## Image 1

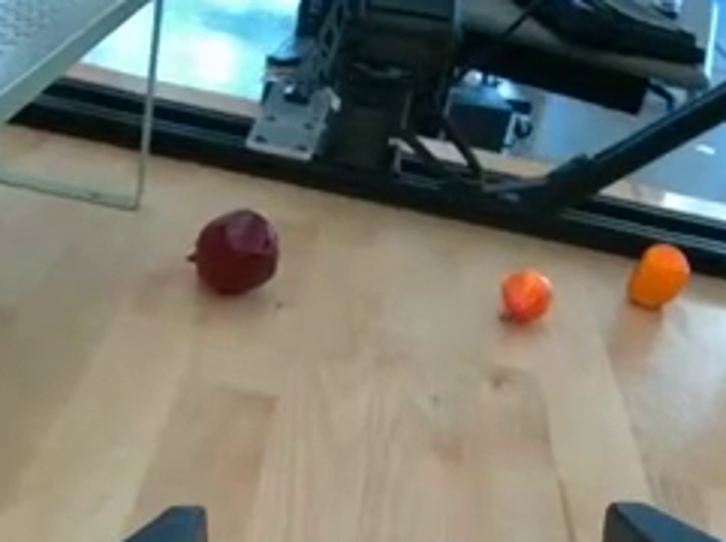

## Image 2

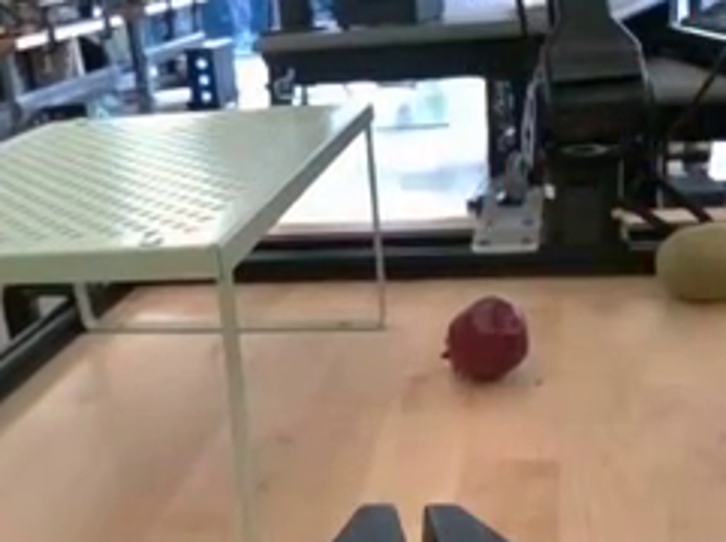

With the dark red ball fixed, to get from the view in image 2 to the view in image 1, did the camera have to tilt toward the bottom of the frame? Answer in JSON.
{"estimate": "yes"}

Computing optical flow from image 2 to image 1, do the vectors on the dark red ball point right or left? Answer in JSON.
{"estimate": "left"}

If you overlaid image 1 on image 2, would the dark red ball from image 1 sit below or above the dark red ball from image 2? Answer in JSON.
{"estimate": "above"}

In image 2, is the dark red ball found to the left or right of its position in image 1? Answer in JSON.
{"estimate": "right"}

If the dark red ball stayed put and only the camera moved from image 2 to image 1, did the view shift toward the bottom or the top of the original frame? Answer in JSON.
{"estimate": "the bottom"}

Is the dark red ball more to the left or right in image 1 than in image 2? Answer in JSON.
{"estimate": "left"}

